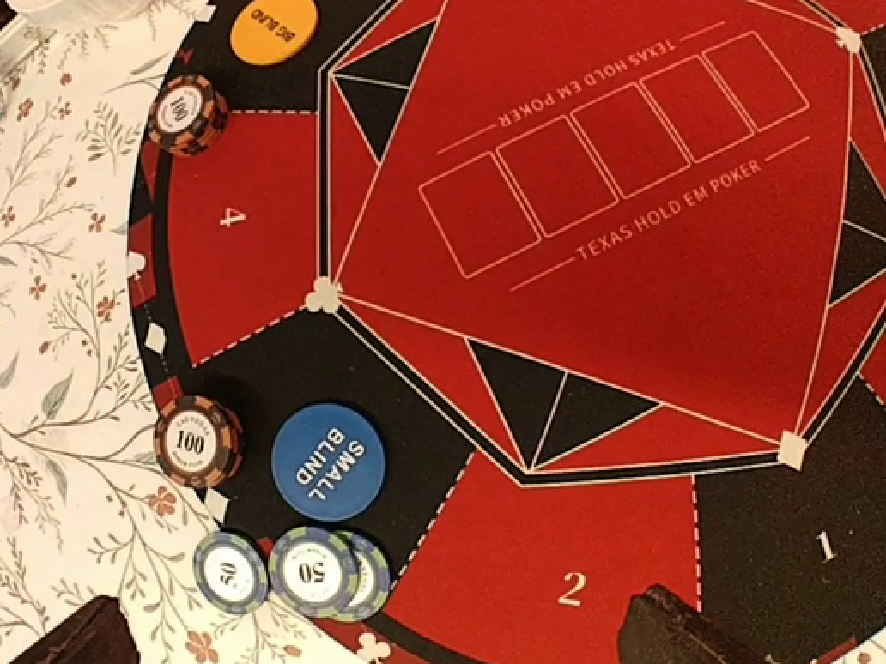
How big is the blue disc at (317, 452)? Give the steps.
Real size ~ 4.8 cm
Opposite edges: (287, 421), (369, 504)
Apparent size = sqrt((369 - 287)**2 + (504 - 421)**2) = 117 px
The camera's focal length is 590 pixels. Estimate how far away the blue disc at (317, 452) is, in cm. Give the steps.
Distance = focal length * real size / apparent size = 590 * 4.8 / 117 = 24.2 cm
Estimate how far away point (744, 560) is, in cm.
18.7
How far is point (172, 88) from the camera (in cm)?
26.7
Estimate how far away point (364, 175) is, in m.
0.25
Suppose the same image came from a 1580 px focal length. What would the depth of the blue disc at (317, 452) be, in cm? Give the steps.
Distance = focal length * real size / apparent size = 1580 * 4.8 / 117 = 64.8 cm
